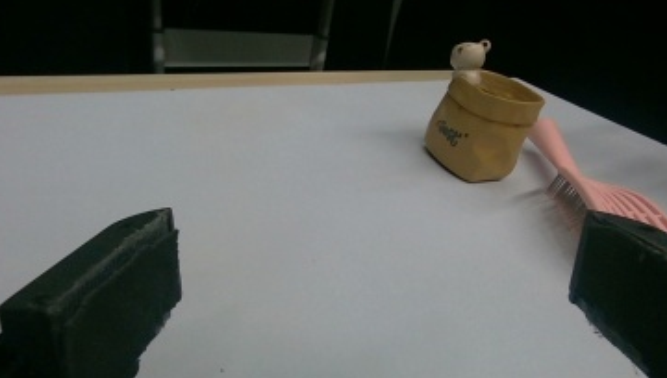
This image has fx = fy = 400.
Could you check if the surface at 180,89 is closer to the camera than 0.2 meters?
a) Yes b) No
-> b
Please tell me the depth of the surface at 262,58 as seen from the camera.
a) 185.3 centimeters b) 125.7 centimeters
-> a
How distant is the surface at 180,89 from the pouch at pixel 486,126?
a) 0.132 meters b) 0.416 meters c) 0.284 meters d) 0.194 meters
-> c
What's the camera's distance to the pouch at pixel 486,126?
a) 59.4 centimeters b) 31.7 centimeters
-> b
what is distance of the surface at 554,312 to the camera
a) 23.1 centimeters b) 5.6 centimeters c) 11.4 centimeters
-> a
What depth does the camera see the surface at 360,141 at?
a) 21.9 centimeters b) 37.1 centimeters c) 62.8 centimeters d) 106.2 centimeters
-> b
